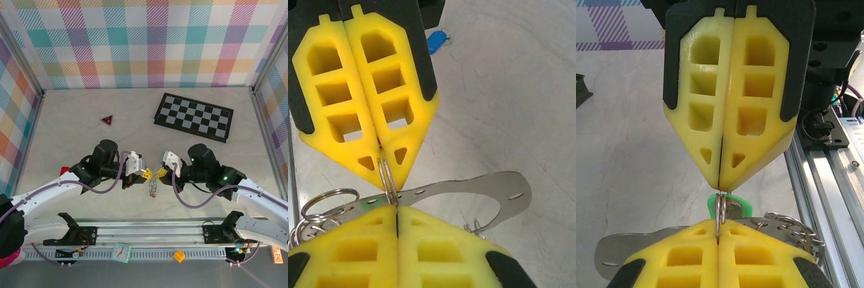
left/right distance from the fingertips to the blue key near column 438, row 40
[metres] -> 0.062 metres right
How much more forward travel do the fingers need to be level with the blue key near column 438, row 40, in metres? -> 0.342 metres
